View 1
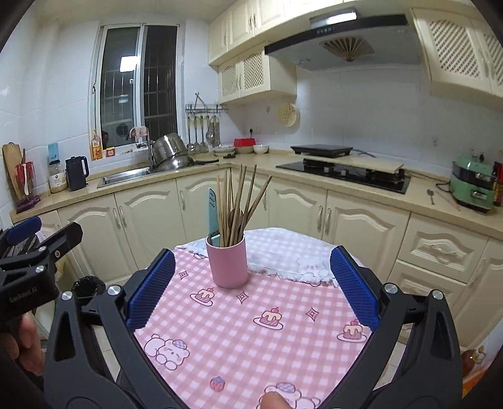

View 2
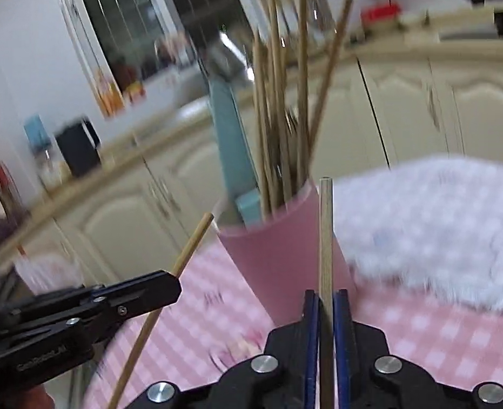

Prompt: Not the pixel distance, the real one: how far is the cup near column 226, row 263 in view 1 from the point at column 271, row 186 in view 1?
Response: approximately 32.7 in

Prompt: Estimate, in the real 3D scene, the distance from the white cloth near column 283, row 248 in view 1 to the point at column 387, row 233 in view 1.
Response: approximately 19.4 in

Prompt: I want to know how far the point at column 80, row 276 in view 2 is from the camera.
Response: approximately 43.6 in

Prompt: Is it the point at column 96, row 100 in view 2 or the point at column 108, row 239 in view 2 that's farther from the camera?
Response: the point at column 96, row 100 in view 2

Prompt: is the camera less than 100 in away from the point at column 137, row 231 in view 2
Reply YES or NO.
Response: YES

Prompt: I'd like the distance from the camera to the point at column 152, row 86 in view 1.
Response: approximately 57.2 in

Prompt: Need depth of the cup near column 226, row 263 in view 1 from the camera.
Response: approximately 14.0 in

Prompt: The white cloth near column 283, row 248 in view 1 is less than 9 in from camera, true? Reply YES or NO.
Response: NO

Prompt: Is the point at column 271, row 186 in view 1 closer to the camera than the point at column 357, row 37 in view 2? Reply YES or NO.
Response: YES

